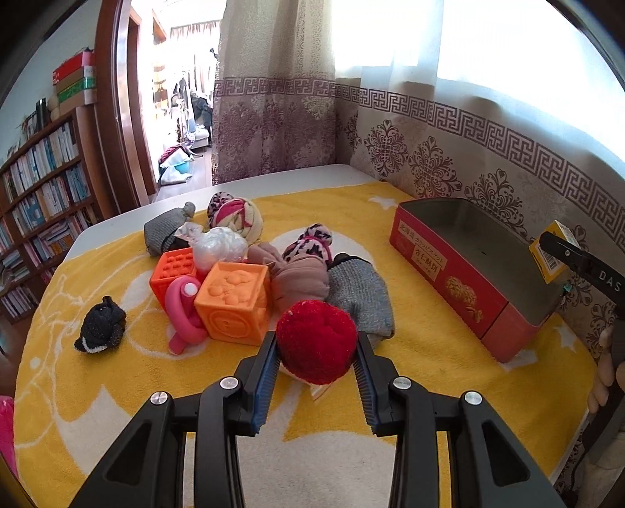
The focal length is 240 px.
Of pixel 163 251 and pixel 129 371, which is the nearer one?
pixel 129 371

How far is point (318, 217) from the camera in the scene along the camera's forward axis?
1.275 feet

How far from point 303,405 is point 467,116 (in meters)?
0.463

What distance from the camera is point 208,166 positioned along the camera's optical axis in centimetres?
271.1

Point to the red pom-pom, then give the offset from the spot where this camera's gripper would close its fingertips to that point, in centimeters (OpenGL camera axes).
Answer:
(315, 341), offset (0.0, 0.7, 3.2)

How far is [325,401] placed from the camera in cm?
17.2

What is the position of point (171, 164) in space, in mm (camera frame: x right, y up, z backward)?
(-1728, 1322, -2269)

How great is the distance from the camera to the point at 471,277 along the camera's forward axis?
0.690 feet

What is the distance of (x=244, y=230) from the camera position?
0.302 meters

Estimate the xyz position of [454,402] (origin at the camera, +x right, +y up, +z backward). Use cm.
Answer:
(5.0, -4.6, -6.8)

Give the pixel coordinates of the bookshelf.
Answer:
(43, 195)

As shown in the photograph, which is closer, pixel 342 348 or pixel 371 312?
pixel 342 348

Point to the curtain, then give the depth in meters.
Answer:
(274, 98), 0.547 meters

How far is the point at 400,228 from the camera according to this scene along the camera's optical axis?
12.02 inches

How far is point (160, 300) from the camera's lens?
209 mm

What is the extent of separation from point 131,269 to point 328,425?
336 mm

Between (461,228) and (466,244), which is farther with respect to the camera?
(461,228)

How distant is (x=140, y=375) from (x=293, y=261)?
0.190m

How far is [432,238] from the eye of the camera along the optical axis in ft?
0.837

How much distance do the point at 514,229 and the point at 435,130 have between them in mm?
217
